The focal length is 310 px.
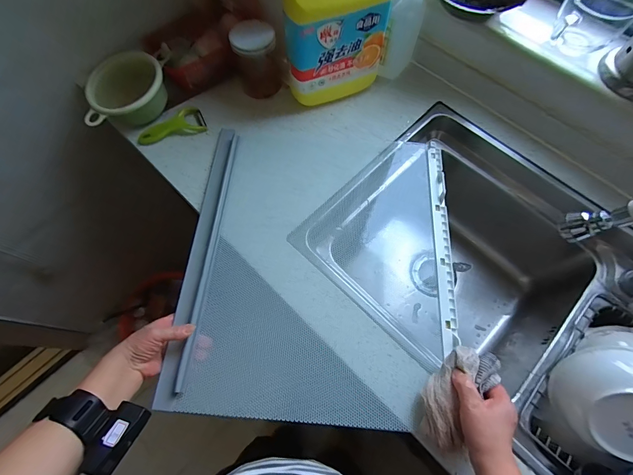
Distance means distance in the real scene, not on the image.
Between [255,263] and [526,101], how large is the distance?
0.617 meters

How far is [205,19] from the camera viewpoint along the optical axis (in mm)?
679

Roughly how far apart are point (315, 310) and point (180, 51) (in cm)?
60.8

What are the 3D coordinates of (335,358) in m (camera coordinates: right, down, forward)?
(0.028, 0.181, 0.469)

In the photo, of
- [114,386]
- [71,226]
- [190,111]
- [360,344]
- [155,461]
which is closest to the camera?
[114,386]

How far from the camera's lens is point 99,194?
868 mm

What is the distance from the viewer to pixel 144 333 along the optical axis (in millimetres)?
423

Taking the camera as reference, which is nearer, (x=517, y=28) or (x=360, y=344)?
(x=360, y=344)

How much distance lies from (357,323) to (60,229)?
824mm

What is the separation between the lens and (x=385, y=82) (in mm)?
676

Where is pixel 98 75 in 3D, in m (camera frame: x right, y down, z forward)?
(-0.411, -0.306, 0.595)

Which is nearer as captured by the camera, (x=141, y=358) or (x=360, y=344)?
(x=141, y=358)

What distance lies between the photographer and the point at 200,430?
3.383ft

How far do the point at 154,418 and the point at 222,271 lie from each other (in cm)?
80.9

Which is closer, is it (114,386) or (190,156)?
(114,386)

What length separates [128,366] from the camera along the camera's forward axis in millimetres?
404

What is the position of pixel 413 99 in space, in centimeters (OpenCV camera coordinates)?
(20.5, -29.1, 66.3)

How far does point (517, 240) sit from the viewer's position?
76.3 cm

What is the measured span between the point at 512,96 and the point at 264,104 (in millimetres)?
505

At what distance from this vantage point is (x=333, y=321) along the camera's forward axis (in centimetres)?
48.6

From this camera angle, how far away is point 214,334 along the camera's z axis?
0.469 meters

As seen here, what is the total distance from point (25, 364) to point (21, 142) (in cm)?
84.7

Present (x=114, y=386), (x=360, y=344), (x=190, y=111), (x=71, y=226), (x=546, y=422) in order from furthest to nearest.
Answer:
(x=71, y=226)
(x=190, y=111)
(x=546, y=422)
(x=360, y=344)
(x=114, y=386)
